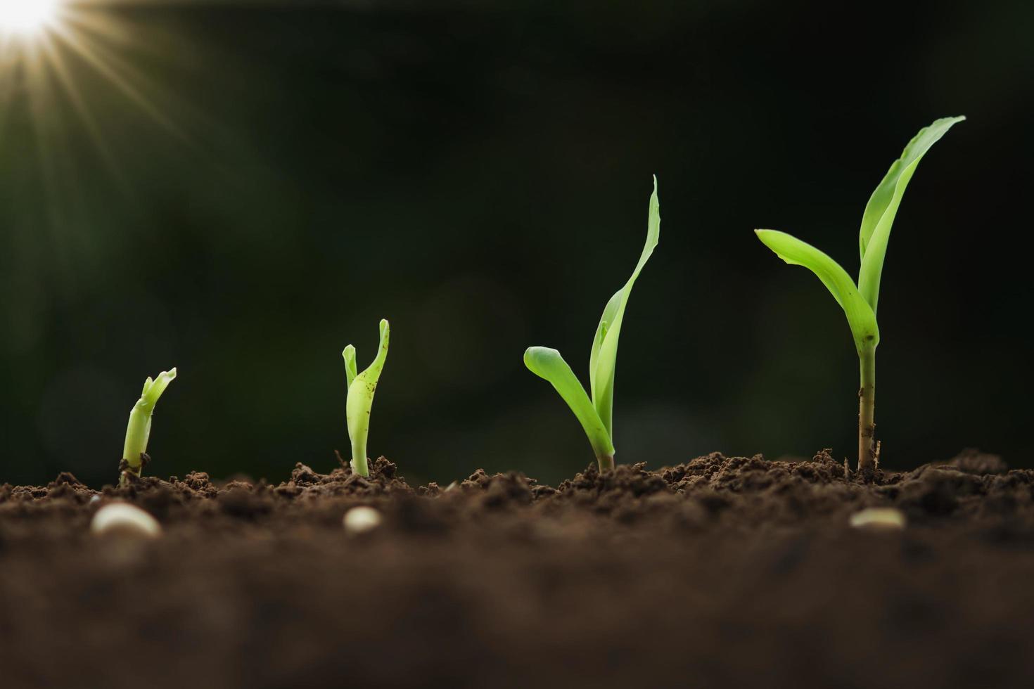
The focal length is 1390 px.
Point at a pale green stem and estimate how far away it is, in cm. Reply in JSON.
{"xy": [866, 410], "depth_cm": 32.7}
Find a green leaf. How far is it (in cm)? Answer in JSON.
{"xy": [613, 327], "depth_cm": 32.9}
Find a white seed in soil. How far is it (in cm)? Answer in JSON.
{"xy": [124, 522], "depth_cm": 25.0}
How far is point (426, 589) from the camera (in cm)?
20.5
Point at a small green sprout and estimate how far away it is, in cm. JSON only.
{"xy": [869, 275], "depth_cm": 32.9}
